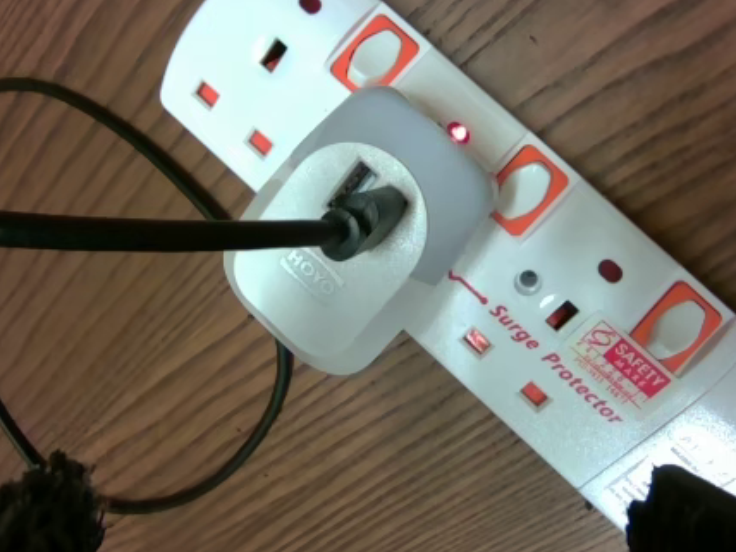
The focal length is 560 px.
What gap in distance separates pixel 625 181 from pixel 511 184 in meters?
0.040

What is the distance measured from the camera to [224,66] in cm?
16.7

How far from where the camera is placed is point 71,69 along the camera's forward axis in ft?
0.699

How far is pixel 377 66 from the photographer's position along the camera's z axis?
0.156 metres

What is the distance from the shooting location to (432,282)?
13.1cm

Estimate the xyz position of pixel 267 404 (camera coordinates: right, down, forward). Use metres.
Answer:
(-0.040, 0.051, 0.222)

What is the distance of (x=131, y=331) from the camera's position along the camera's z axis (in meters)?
0.236

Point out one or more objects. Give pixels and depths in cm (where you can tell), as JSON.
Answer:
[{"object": "small red light", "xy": [460, 134]}, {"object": "charger", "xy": [92, 234], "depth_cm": 7.5}, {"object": "socket", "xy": [606, 339], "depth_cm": 15.0}, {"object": "white adapter", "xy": [305, 294], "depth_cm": 13.7}]

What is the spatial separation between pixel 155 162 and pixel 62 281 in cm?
7.6

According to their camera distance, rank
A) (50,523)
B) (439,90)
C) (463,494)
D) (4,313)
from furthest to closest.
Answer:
(4,313) > (463,494) > (439,90) > (50,523)

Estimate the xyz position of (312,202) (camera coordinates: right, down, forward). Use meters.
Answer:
(-0.013, -0.017, 0.129)

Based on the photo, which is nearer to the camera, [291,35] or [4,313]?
[291,35]

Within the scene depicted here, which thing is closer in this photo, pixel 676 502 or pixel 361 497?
pixel 676 502

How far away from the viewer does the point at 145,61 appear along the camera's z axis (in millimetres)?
203

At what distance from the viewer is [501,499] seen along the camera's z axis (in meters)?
0.205

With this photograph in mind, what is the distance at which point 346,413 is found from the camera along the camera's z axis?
0.216 meters

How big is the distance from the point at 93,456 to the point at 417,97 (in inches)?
8.56

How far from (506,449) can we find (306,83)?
0.464 feet
